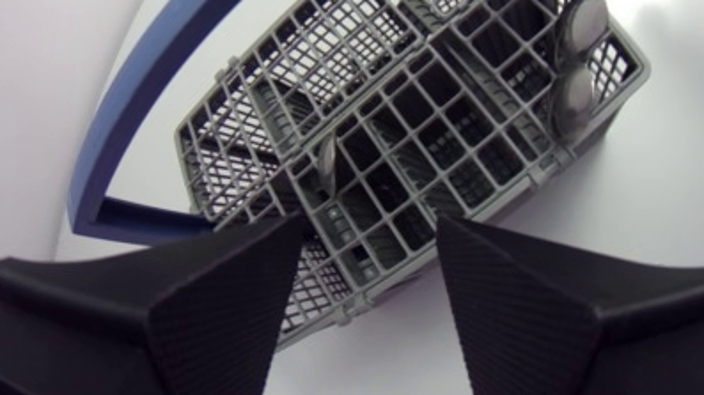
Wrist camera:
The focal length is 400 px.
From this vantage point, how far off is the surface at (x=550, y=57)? 13.7 cm
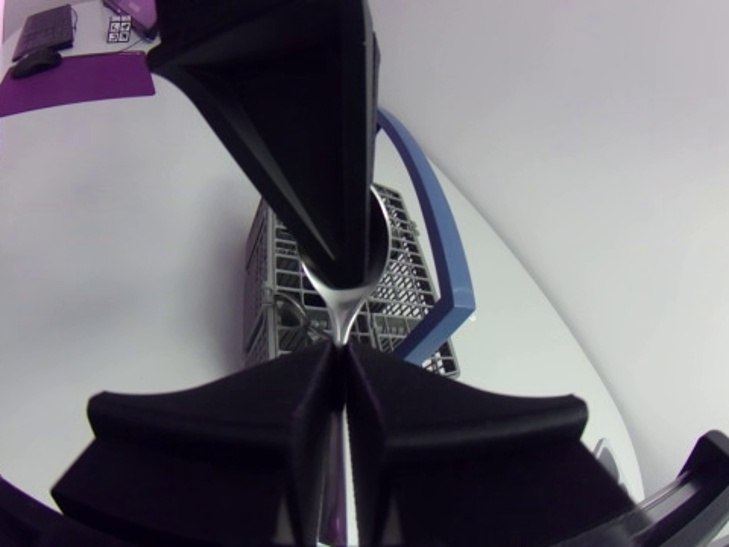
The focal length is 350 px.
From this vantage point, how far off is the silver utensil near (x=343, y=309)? 10.6 cm
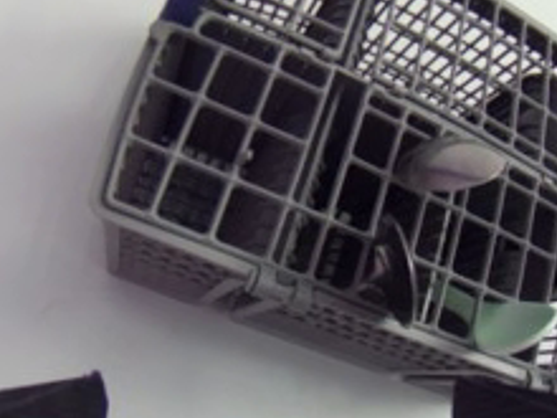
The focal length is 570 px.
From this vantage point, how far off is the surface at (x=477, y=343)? 16.8 cm
